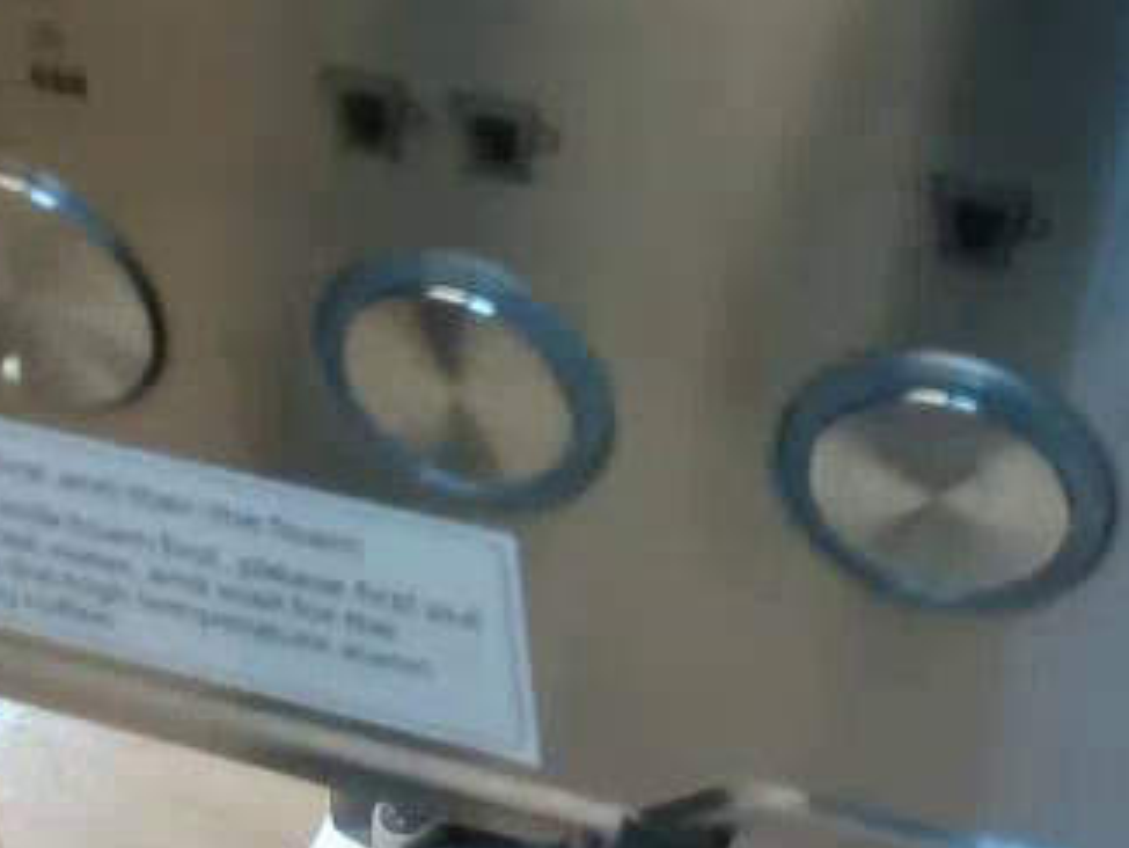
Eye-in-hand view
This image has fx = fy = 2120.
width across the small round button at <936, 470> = 0.8 inches.
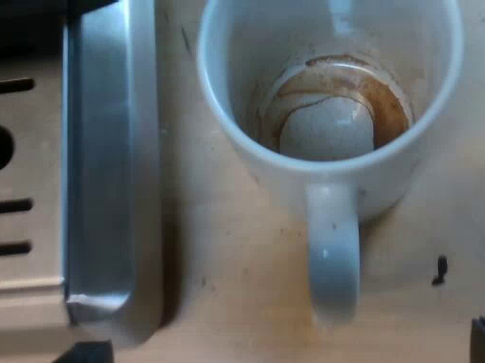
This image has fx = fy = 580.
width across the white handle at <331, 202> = 0.6 inches.
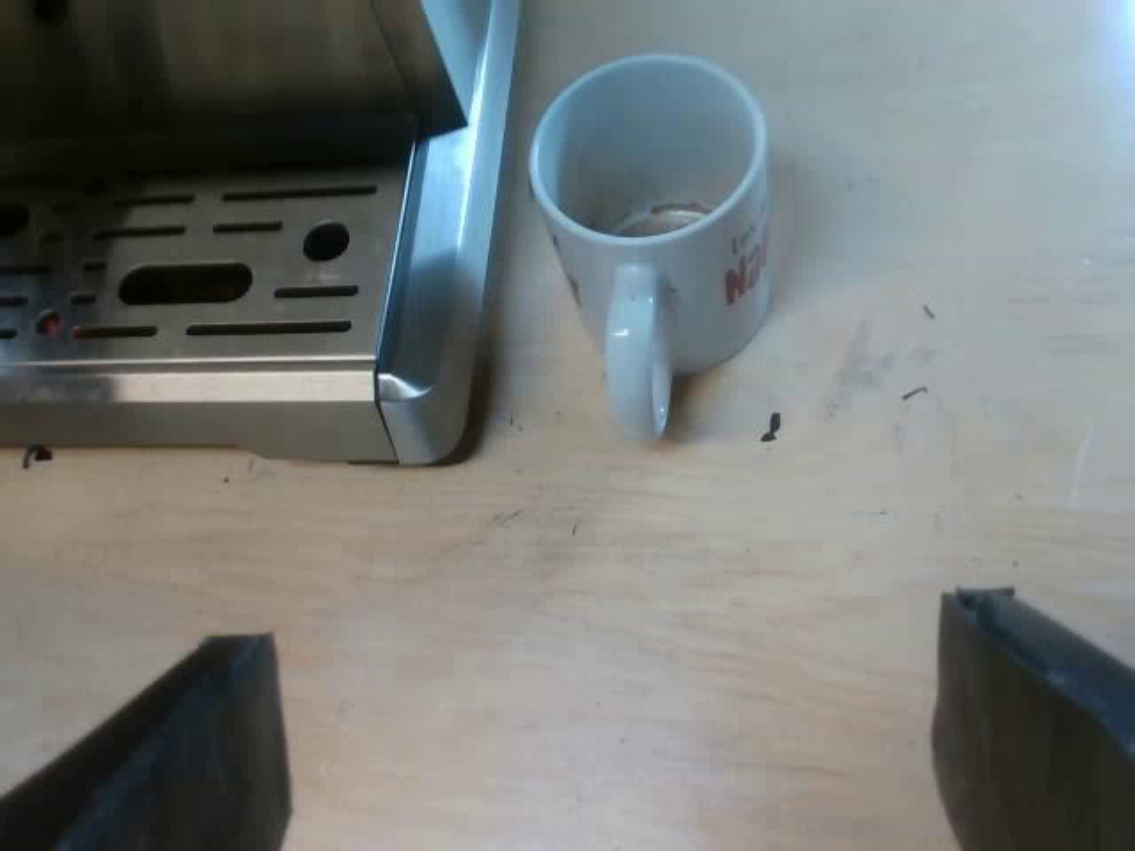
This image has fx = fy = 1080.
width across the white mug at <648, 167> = 2.9 inches.
